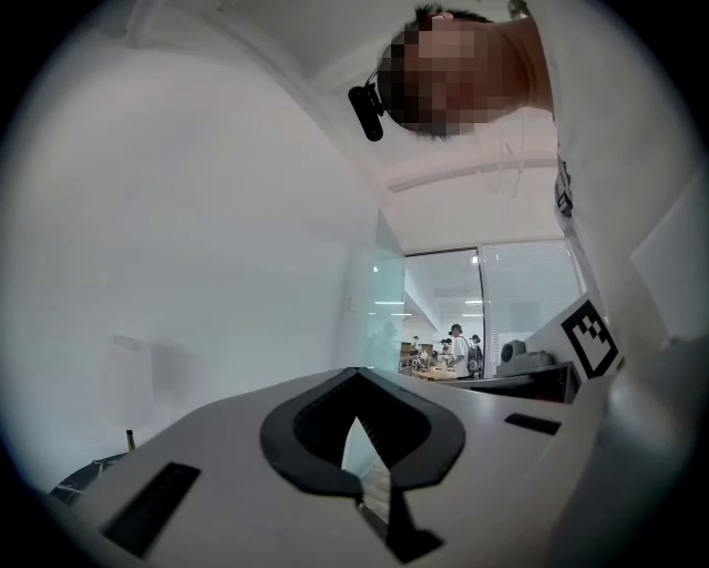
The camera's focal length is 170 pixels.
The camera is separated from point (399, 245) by 72 inches.
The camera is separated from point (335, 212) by 40 inches.
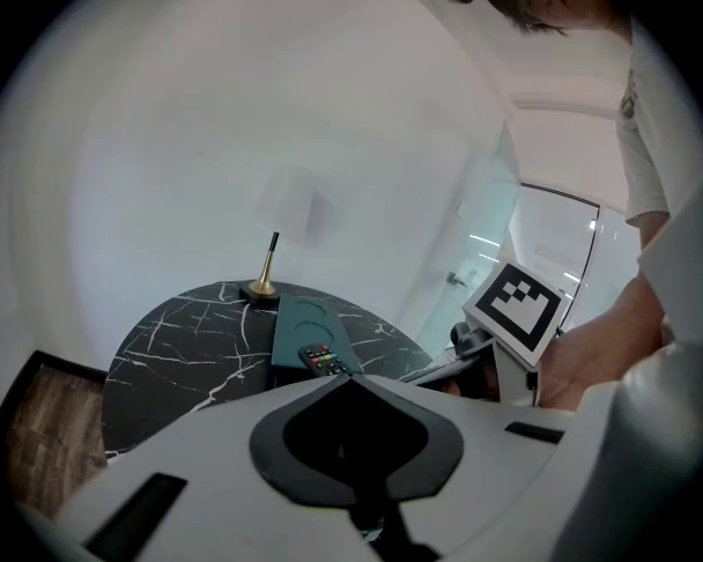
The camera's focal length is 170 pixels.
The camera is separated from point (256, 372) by 10 inches.
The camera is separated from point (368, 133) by 22 inches.
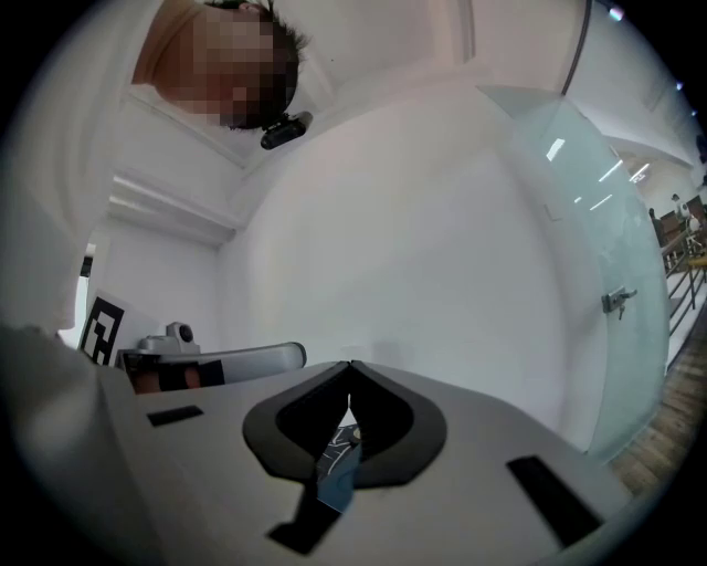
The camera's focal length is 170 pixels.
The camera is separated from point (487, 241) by 22 inches.
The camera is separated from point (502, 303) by 20 inches.
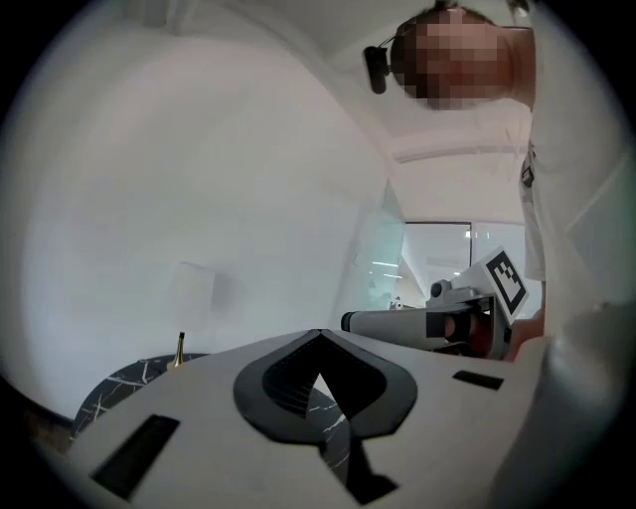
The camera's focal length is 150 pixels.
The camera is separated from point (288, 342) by 4 inches.
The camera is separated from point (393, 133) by 66 inches.
